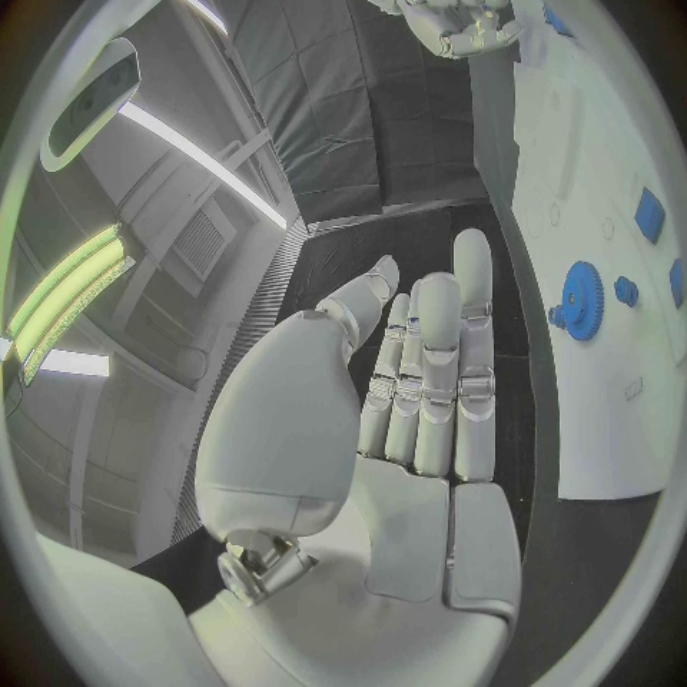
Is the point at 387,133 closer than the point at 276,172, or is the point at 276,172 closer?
the point at 387,133

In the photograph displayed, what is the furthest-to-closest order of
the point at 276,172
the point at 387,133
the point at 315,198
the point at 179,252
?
the point at 276,172, the point at 179,252, the point at 315,198, the point at 387,133

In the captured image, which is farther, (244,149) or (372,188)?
(244,149)

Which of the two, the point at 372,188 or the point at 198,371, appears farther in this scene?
the point at 198,371

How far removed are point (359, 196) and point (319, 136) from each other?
40.0cm

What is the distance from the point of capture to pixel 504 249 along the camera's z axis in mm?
739

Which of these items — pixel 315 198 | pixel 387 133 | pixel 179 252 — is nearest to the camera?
pixel 387 133

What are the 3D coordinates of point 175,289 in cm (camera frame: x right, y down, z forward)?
(-185.5, -48.4, 160.4)

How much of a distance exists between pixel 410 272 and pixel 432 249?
0.564 ft

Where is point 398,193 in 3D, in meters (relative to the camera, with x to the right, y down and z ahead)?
(0.341, -0.788, 1.093)

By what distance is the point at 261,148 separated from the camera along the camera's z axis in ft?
6.456

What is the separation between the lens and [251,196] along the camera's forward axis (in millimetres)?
1429

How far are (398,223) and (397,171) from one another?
0.933 ft

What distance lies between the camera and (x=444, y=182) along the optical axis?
96.8cm

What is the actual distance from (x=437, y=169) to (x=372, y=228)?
0.514 m

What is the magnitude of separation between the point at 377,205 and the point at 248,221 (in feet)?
6.196

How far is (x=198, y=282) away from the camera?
1.869m

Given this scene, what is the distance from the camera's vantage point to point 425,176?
3.209ft

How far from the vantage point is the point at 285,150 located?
41.23 inches

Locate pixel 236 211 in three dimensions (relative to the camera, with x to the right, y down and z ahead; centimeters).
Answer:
(-137.2, -135.4, 200.3)

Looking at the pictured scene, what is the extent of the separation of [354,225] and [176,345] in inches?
83.76

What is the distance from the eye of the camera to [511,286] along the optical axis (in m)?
0.675

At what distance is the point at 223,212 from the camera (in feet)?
6.156
